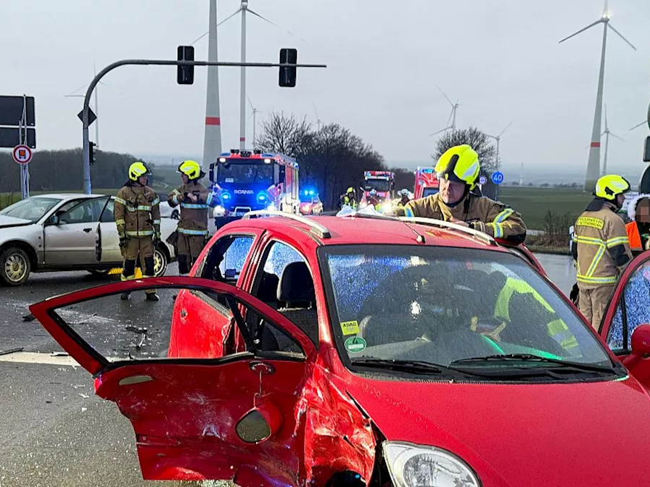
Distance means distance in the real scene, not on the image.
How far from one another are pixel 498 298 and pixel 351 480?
116cm

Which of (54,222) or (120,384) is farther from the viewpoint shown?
(54,222)

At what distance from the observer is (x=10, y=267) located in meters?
10.9

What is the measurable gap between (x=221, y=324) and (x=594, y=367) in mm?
1826

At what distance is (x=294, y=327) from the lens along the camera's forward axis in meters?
2.82

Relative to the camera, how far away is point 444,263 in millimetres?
3320

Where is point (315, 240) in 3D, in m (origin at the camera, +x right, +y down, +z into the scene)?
(-0.05, -0.02, 3.28)

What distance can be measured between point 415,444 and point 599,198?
4882mm

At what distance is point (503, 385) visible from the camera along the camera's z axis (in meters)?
2.60

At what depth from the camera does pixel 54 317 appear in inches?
119

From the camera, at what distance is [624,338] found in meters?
3.92

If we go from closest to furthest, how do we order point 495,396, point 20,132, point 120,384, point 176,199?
point 495,396
point 120,384
point 176,199
point 20,132

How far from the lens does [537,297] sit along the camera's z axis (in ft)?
10.9

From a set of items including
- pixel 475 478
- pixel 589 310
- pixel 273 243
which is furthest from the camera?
pixel 589 310

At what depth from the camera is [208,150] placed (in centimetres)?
3981

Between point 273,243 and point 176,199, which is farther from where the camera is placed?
point 176,199

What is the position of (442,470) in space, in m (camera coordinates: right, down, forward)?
(0.37, 0.71, 2.15)

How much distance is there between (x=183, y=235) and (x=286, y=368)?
7.42 m

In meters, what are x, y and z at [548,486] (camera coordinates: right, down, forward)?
(0.68, 0.74, 2.11)

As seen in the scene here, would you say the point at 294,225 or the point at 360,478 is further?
the point at 294,225

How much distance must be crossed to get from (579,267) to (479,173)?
1923 millimetres

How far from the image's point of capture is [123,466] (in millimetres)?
4057

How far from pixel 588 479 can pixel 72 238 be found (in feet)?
34.9
